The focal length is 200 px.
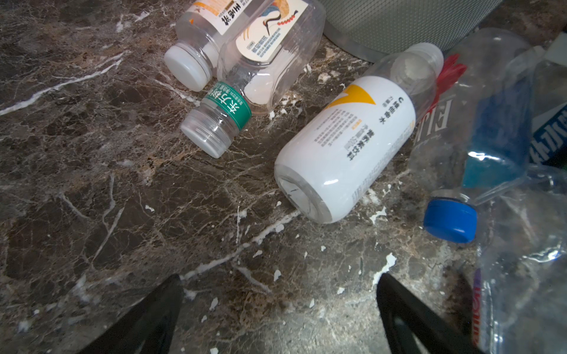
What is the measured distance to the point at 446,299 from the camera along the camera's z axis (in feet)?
0.555

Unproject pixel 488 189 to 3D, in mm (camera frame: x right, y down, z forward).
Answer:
(158, 13, 148)

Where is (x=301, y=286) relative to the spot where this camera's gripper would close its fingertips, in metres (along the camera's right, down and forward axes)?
(0.021, 0.040, 0.073)

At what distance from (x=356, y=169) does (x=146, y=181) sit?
18.4 centimetres

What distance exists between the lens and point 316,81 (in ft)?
0.749

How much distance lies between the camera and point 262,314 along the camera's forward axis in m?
0.160

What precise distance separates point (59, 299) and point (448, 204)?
31.0 cm

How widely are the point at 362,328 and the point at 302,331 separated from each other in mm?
48

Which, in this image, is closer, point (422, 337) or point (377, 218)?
point (422, 337)

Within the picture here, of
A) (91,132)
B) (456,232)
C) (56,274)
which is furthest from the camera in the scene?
(91,132)

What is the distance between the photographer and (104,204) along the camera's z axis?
180 mm

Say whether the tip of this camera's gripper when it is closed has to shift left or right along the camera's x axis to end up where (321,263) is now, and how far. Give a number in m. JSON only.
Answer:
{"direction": "right", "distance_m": 0.039}

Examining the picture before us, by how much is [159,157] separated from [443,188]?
0.829 ft

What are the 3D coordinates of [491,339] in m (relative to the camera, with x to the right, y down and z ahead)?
(0.175, 0.129, 0.163)

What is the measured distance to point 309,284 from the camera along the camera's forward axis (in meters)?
0.168

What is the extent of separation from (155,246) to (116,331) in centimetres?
12.4

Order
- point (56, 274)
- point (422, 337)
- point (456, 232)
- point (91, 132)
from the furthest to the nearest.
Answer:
1. point (91, 132)
2. point (56, 274)
3. point (456, 232)
4. point (422, 337)

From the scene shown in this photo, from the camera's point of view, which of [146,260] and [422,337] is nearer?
[422,337]

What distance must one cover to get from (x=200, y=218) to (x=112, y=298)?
3.41 inches

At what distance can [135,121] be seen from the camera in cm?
20.5

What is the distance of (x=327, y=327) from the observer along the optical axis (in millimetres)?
160

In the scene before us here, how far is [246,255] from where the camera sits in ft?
0.566

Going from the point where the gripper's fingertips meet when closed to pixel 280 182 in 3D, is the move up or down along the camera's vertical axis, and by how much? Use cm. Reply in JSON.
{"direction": "up", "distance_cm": 4.2}

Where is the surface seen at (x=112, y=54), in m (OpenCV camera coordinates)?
(-0.189, -0.125, 0.228)

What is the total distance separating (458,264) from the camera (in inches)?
7.00

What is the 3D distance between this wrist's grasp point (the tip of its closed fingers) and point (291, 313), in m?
0.089

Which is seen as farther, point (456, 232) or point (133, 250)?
point (133, 250)
